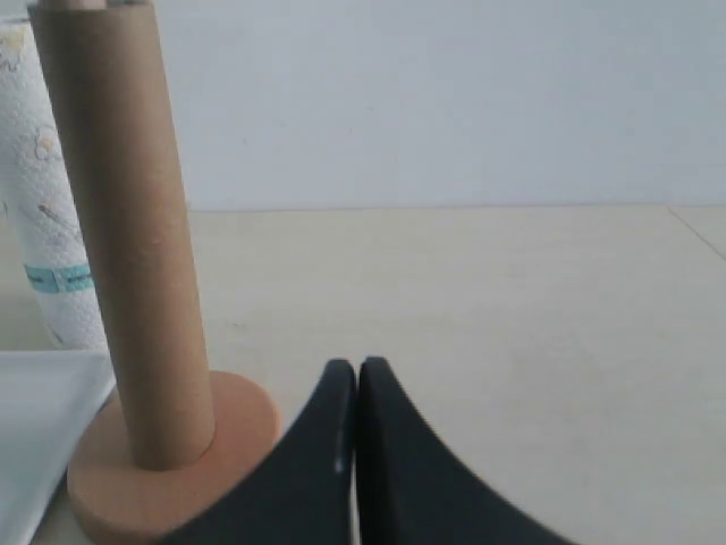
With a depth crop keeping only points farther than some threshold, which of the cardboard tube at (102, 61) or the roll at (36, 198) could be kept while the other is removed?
The roll.

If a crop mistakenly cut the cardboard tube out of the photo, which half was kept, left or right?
Right.

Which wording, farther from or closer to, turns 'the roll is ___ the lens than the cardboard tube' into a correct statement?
Farther from.

